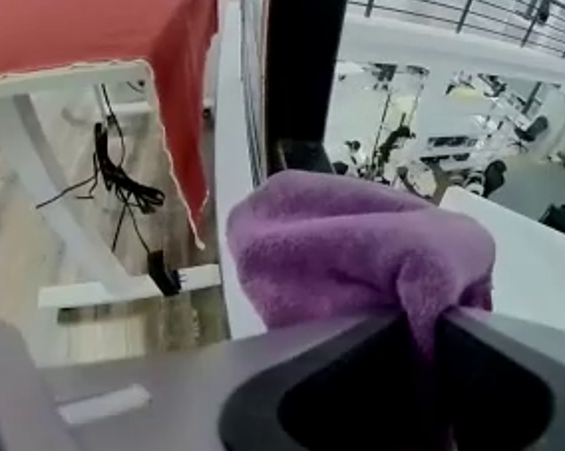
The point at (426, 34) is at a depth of 96 in.
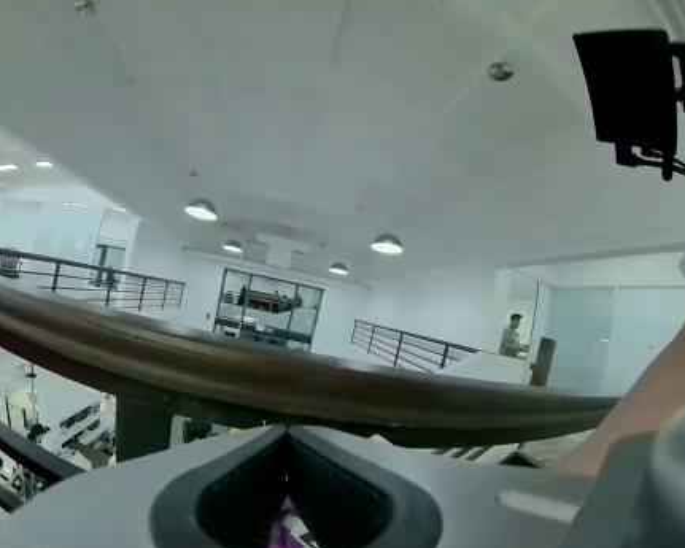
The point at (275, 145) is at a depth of 141 in.
